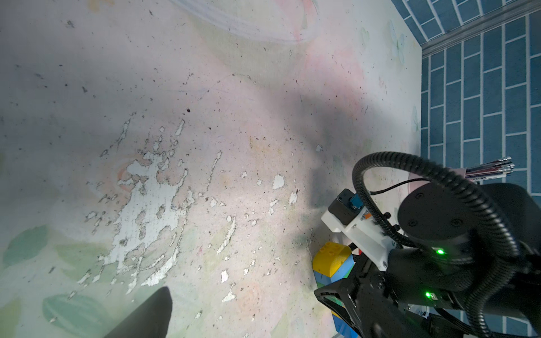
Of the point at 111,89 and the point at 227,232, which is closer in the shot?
the point at 111,89

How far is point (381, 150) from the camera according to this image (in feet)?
1.48

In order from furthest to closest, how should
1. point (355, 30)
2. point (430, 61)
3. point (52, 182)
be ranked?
point (430, 61) > point (355, 30) > point (52, 182)

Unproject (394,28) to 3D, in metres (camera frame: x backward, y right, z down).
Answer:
(-0.506, 0.346, -0.380)

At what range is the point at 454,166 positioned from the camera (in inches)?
24.72

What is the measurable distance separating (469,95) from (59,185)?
973mm

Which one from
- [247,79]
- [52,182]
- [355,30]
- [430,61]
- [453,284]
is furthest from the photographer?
[430,61]

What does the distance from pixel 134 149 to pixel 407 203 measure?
0.25m

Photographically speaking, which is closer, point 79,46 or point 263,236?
point 79,46

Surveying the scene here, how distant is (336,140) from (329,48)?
151 mm

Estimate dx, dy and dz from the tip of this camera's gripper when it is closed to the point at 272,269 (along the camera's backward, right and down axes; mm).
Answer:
(-156, 10, 60)

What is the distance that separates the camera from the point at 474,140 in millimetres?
598

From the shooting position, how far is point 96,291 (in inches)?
5.78

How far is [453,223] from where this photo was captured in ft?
0.47

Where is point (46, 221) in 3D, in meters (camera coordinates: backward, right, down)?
(-0.131, -0.151, 0.026)

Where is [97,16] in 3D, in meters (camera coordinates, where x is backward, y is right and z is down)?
(-0.148, -0.130, -0.120)

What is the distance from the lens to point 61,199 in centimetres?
13.6

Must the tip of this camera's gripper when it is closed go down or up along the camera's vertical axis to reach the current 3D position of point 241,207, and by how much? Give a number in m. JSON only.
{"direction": "up", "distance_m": 0.021}

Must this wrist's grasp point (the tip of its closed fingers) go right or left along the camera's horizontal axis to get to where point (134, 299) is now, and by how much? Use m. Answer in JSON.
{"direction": "left", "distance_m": 0.111}

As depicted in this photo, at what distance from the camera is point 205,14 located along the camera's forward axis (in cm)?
19.9

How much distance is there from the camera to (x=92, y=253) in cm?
14.6

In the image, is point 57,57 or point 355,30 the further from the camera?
point 355,30

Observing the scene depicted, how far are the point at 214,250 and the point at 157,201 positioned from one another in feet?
0.24

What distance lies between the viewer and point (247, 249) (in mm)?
229

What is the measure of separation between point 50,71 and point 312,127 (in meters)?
0.28

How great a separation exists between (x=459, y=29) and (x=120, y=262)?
3.367 feet

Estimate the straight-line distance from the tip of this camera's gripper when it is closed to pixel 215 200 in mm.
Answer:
125
